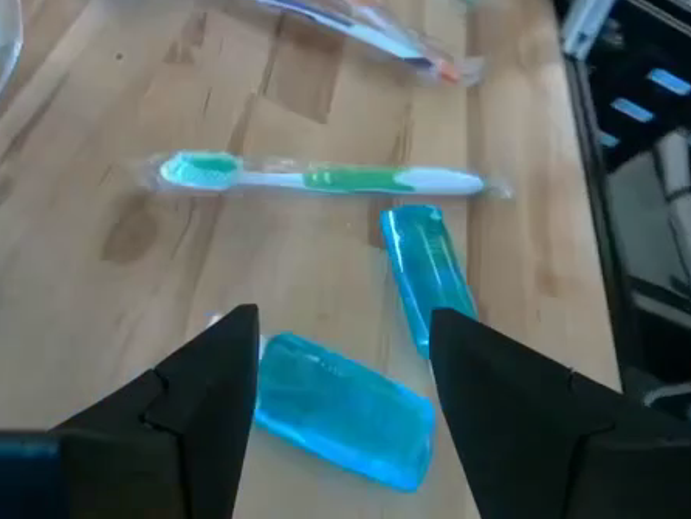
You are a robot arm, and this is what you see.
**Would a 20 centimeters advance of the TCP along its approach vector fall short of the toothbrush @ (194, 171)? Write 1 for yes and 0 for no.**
0

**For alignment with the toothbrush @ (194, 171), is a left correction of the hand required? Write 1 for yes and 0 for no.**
1

